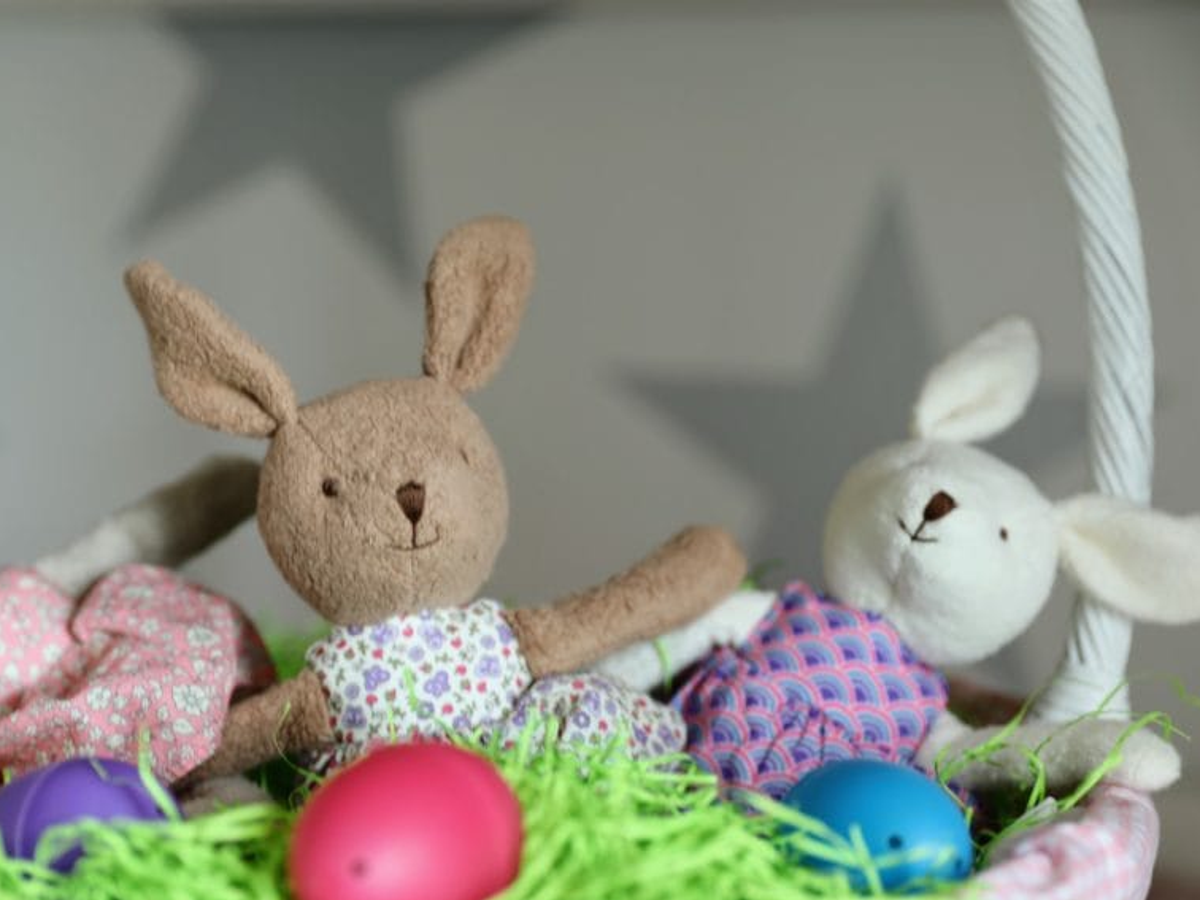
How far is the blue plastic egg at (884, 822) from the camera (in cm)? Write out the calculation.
Endpoints: (830, 762), (963, 880)
Physical span ~ 3.7 cm
Span in pixels = sqrt((963 - 830)**2 + (880 - 762)**2) = 178 px
Focal length ~ 2170 px
Distance = focal length * physical span / span in pixels = 2170 * 3.7 / 178 = 45.1 cm
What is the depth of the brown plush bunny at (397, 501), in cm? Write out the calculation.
Endpoints: (130, 272), (683, 744)
Physical span ~ 17.5 cm
Span in pixels = sqrt((683 - 130)**2 + (744 - 272)**2) = 727 px
Distance = focal length * physical span / span in pixels = 2170 * 17.5 / 727 = 52.2 cm
